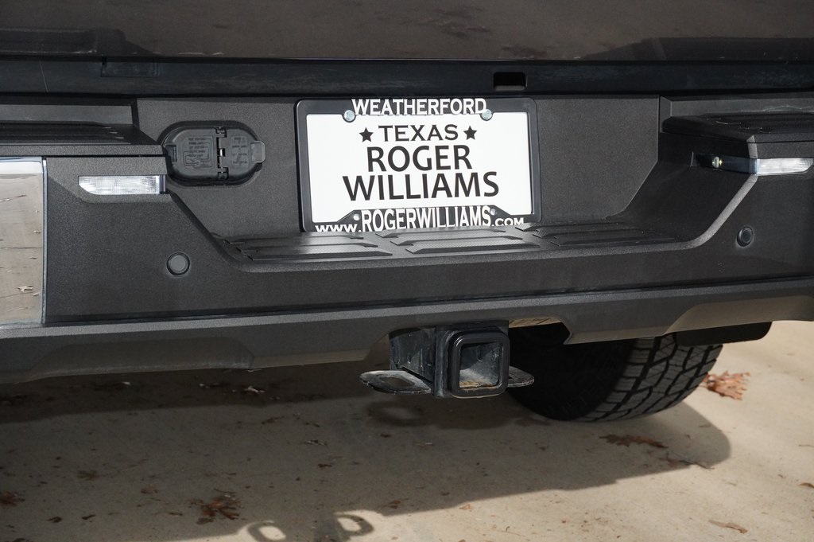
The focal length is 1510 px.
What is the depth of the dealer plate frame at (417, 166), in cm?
181.5
